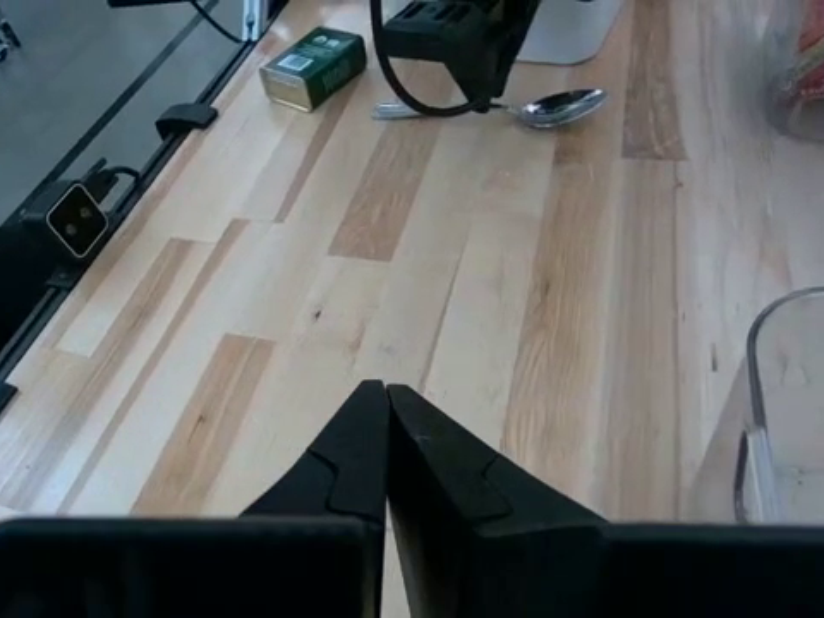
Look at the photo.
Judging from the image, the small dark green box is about 9.4 cm long.
